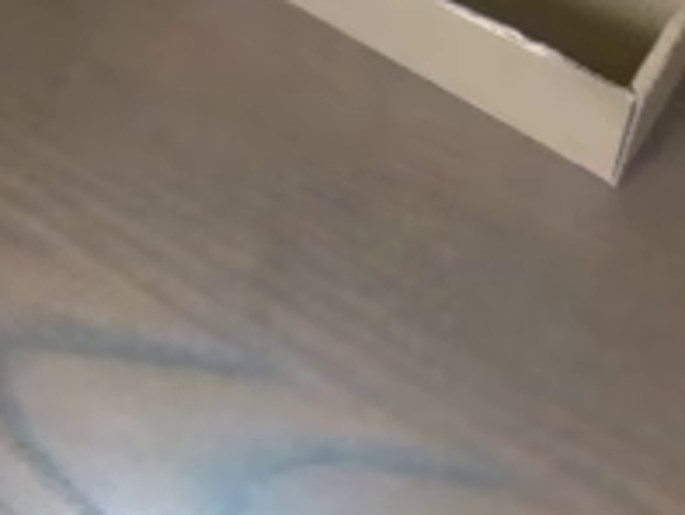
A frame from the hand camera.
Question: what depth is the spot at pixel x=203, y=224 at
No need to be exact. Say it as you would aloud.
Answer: Thirty-nine centimetres.

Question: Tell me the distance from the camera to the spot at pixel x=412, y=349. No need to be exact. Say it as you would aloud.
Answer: Thirty-seven centimetres.

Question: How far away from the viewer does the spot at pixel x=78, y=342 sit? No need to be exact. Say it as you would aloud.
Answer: Thirty-nine centimetres.

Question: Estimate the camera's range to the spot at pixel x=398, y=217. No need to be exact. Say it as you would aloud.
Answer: Thirty-eight centimetres.

